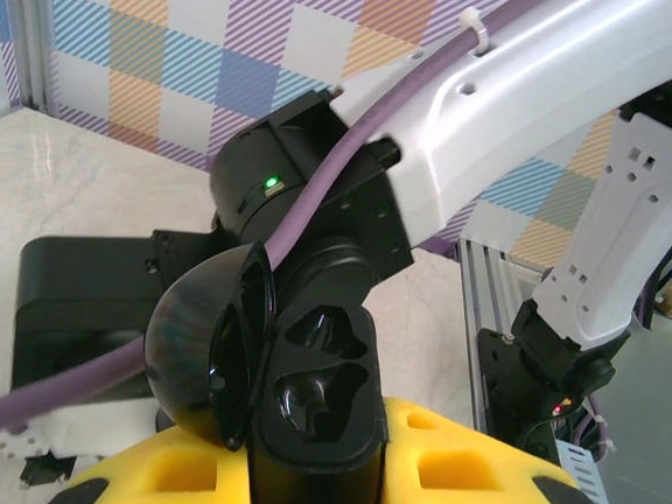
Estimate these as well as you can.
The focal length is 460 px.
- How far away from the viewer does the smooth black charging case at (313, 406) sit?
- 0.075 meters.
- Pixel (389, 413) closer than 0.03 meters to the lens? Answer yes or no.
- No.
